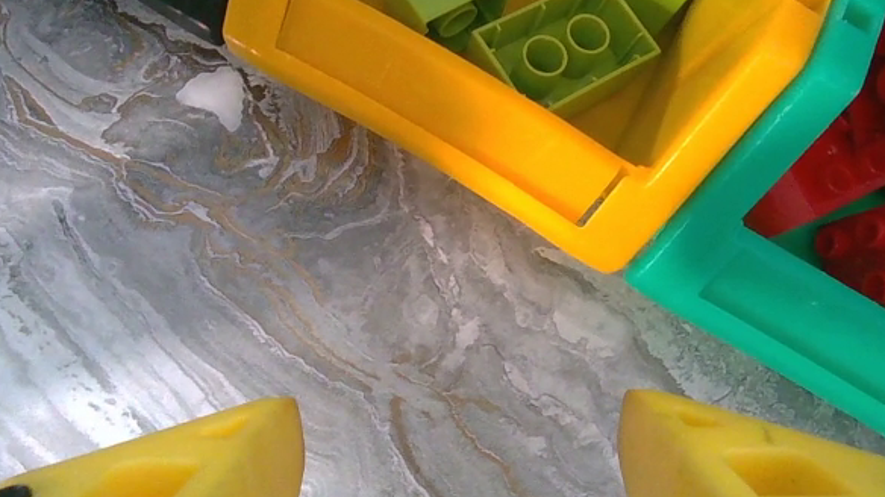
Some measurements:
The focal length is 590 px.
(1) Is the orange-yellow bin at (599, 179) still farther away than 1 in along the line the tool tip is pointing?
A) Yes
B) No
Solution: A) Yes
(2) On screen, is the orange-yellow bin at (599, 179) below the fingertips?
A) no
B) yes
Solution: A) no
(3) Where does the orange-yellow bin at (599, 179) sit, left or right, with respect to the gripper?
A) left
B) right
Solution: B) right
